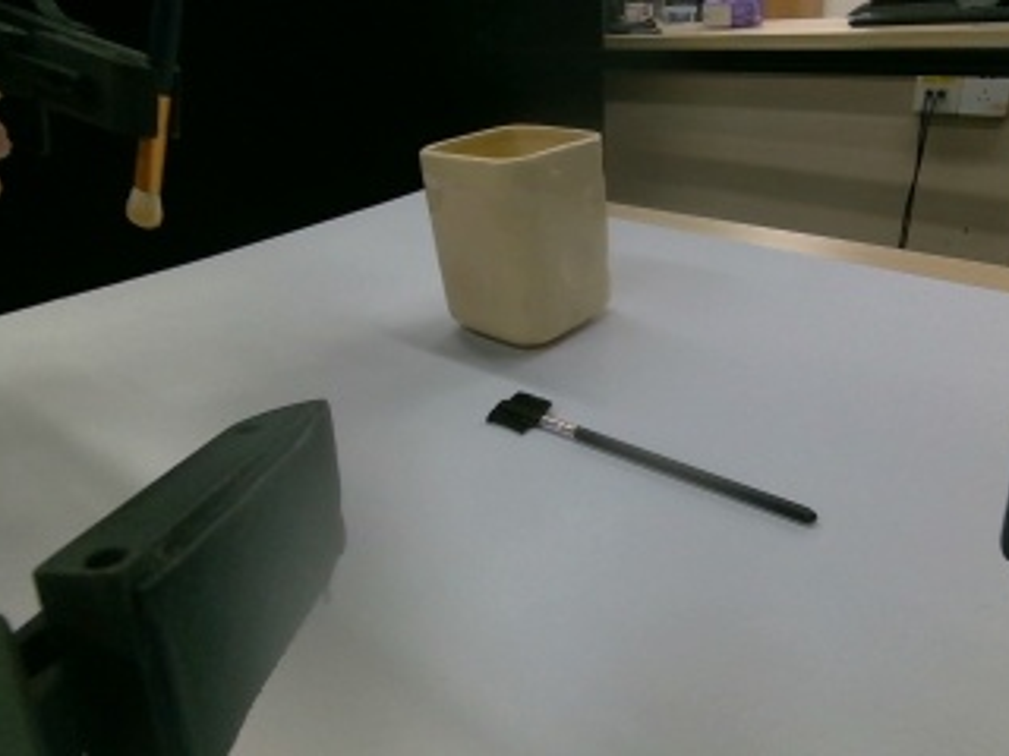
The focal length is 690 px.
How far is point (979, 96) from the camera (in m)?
1.289
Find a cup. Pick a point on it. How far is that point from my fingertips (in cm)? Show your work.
Where the fingertips would meet: pixel (661, 428), depth ≈ 11.2 cm
Cup: pixel (518, 228), depth ≈ 35.7 cm
Forward = object depth - fingertip depth = 35.7 - 11.2 = 24.5 cm
Right of the fingertips ≈ -5.5 cm
Down from the fingertips ≈ -8.7 cm
Straight-line distance = √(forward² + right² + down²) = √(24.5² + (-5.5)² + (-8.7)²) = 26.6 cm
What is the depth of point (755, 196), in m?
1.638
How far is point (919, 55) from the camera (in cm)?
100.5
